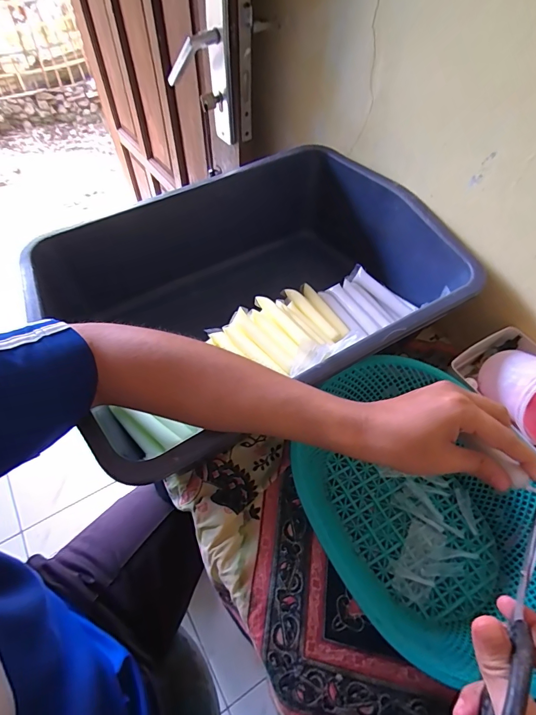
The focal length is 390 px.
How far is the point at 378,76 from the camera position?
52.7 centimetres

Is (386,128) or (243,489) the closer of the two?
(243,489)

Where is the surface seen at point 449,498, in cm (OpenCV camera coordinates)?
(21.6, 16.7, 46.8)

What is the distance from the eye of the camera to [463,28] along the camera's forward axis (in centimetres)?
41.7

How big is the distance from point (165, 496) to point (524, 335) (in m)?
0.552

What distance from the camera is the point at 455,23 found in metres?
0.423

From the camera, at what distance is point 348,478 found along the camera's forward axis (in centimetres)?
48.1

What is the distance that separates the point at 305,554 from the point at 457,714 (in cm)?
21.3

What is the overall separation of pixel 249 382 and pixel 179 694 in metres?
0.498

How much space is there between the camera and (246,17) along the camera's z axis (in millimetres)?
556

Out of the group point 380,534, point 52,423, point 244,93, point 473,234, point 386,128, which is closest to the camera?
point 52,423

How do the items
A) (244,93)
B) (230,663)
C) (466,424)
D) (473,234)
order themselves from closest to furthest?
1. (466,424)
2. (473,234)
3. (244,93)
4. (230,663)

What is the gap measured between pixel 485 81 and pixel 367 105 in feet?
0.565

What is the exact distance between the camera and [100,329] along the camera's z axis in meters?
0.356

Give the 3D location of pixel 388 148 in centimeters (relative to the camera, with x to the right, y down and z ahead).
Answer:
(17.5, -30.3, 56.8)

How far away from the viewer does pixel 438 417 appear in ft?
0.974

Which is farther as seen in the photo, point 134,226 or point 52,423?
point 134,226

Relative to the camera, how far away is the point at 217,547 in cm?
43.9

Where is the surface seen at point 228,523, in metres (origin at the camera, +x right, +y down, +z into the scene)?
(-0.045, 0.188, 0.447)

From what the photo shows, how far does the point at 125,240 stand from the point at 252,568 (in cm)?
46.9

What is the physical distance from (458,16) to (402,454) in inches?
18.13

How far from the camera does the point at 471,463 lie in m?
0.309

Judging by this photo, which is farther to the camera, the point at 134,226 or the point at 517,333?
the point at 134,226
